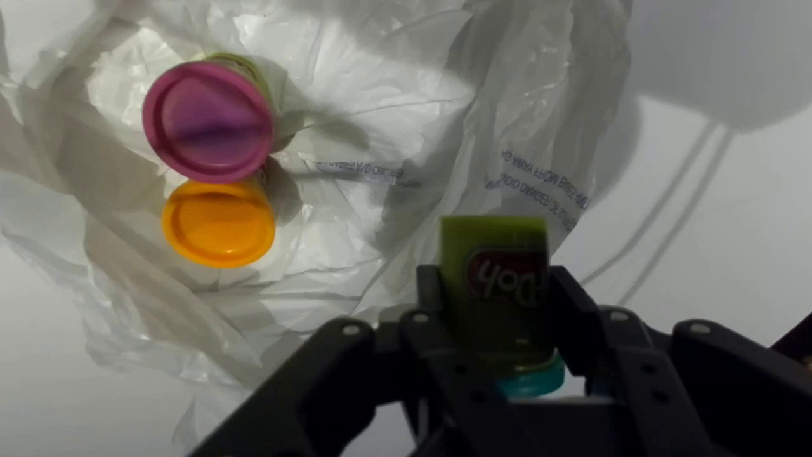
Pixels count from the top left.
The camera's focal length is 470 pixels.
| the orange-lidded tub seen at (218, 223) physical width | 0.050 meters. |
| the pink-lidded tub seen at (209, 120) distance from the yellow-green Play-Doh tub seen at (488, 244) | 0.127 meters. |
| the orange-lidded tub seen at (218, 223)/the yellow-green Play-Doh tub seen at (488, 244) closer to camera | The yellow-green Play-Doh tub. |
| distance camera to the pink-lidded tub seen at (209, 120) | 0.194 meters. |
